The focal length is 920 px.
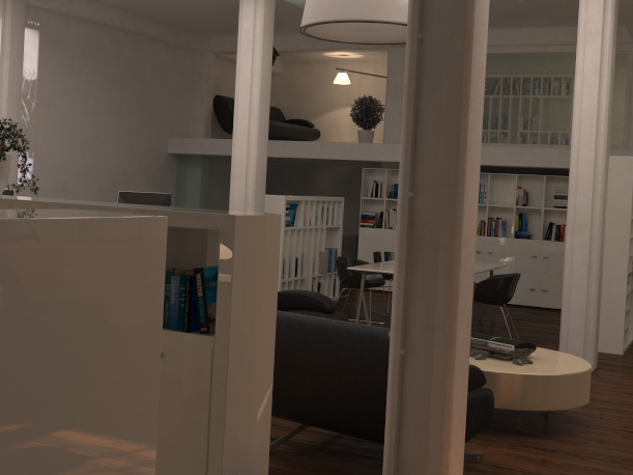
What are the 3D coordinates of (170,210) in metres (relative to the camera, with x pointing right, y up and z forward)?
(-0.79, 0.15, 4.93)

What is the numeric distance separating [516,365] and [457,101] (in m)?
3.65

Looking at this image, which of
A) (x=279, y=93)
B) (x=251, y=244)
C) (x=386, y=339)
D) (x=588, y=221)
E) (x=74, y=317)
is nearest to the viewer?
(x=74, y=317)

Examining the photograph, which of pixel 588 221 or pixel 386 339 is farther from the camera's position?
pixel 588 221

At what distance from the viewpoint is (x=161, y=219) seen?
13.4 ft

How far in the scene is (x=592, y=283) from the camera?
11328mm

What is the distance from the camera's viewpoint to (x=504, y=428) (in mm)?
8393

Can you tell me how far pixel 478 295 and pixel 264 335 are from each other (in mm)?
8104

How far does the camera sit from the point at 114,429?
389 centimetres

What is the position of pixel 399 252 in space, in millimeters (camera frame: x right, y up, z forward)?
(501, -90, 5618)

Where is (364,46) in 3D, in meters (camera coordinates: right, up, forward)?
(1.00, 4.01, 19.19)

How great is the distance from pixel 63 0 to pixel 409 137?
40.4ft

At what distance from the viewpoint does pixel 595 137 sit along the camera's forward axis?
11.2m

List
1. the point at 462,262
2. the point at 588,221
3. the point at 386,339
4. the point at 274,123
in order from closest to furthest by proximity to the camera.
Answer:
the point at 462,262
the point at 386,339
the point at 588,221
the point at 274,123

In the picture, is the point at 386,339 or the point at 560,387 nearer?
the point at 386,339

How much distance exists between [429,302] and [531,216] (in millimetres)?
12727

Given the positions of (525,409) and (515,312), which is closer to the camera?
(525,409)

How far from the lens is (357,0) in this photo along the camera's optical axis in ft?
28.2

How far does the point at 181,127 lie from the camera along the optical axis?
20656mm

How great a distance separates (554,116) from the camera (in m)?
17.8

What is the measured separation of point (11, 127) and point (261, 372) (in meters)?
2.23

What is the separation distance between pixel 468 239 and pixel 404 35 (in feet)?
13.7

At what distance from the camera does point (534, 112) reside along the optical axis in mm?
17994
